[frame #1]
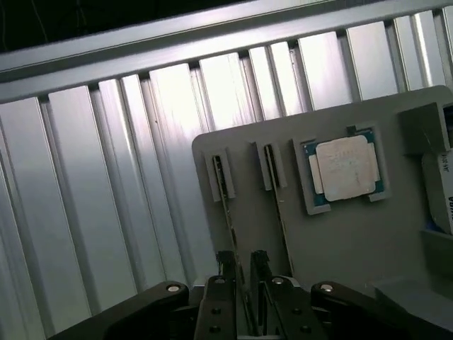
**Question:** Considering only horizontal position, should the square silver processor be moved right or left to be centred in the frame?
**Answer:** left

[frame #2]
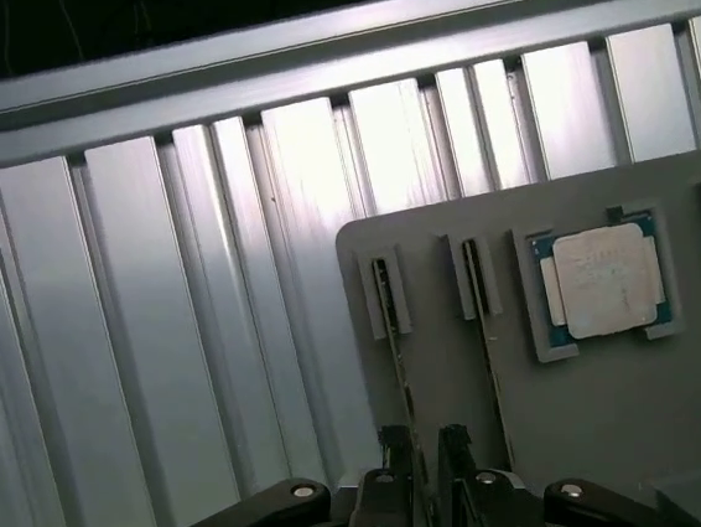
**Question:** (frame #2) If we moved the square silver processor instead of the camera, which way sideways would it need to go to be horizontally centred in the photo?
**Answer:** left

